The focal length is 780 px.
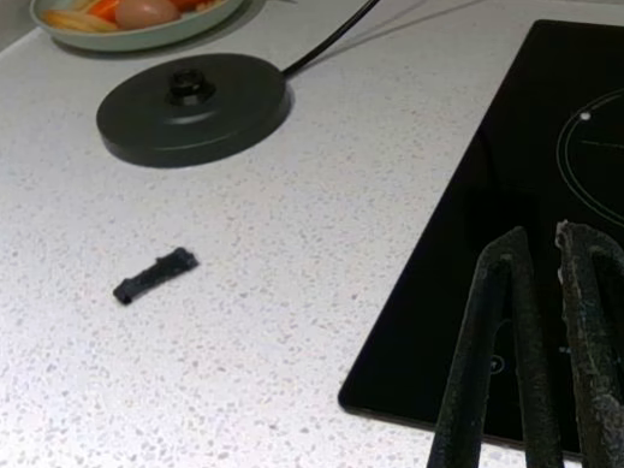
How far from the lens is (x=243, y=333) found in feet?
1.47

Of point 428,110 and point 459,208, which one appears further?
point 428,110

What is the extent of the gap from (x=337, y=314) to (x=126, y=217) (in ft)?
0.59

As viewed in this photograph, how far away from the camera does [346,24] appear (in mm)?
675

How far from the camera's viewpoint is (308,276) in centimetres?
47.4

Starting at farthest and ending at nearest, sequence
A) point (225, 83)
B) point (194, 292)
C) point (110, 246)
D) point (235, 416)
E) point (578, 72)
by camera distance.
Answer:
point (225, 83)
point (578, 72)
point (110, 246)
point (194, 292)
point (235, 416)

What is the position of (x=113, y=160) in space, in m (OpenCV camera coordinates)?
(-0.138, -0.052, 0.610)

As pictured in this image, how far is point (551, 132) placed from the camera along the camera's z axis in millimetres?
532

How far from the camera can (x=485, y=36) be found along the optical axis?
66.4cm

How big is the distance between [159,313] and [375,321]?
12.8 cm

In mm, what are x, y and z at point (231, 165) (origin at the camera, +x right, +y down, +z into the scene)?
(-53, -48, 578)

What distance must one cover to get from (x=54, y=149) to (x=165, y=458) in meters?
0.32

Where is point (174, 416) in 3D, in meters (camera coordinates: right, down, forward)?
(-0.067, 0.093, 0.413)

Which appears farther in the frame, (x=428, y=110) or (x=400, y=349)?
(x=428, y=110)

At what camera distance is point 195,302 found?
1.559ft

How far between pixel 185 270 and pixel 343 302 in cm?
10.5

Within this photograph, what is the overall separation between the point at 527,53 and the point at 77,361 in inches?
16.03

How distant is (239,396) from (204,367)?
3.1cm

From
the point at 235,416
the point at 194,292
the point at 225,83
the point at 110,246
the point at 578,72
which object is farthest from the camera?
the point at 225,83

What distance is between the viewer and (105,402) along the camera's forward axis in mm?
430

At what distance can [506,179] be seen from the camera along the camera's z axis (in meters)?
0.50

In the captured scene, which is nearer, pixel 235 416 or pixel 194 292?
pixel 235 416

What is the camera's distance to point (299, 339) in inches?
17.15
